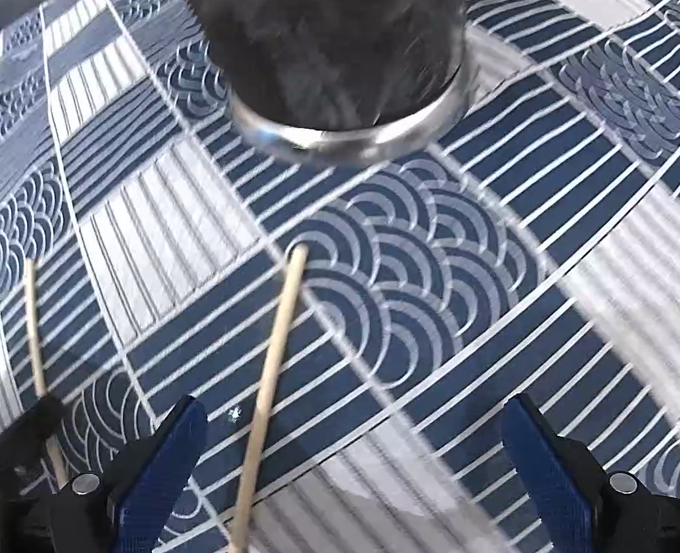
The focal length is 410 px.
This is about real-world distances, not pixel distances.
Q: What is the Euclidean distance between the spot at pixel (188, 422) and the spot at pixel (147, 484)?
A: 0.028 meters
Q: closer to camera: the spot at pixel (188, 422) or the spot at pixel (555, 493)?
A: The spot at pixel (555, 493)
Q: The spot at pixel (315, 254) or the spot at pixel (147, 484), which one's closer?
A: The spot at pixel (147, 484)
Q: How far away from the viewer does the spot at pixel (318, 184) sit?
A: 0.155 meters
Q: Depth estimate for the spot at pixel (399, 167), please.
A: 0.152 meters
Q: Camera distance of the spot at pixel (219, 501)?
A: 0.121 meters
Q: how far away is the spot at pixel (399, 167) from the spot at pixel (219, 501)
A: 0.141 meters
